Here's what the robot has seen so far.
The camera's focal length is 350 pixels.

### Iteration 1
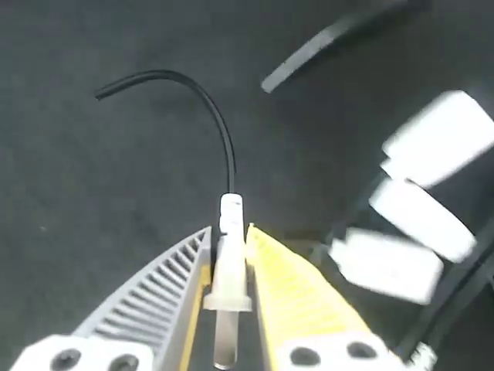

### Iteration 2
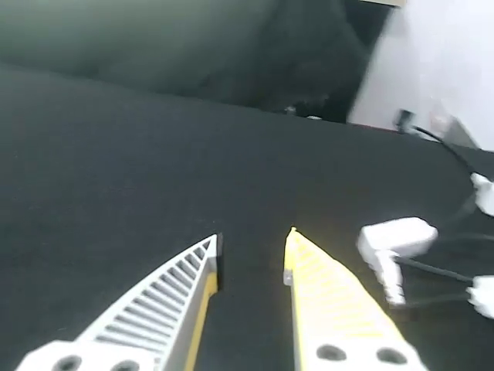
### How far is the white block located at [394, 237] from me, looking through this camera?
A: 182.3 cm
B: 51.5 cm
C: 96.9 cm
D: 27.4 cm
D

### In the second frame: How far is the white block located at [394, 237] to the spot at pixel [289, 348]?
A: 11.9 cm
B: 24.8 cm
A

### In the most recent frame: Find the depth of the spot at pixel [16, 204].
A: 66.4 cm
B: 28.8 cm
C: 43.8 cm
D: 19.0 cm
B

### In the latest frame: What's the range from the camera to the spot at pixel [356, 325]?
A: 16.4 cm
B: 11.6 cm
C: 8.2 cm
C

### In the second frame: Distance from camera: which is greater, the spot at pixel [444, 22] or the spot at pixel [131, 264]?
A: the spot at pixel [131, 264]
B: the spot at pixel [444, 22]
B

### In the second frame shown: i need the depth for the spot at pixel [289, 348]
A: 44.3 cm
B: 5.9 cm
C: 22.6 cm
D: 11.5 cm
C

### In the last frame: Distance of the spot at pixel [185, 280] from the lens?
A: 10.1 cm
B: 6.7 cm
A

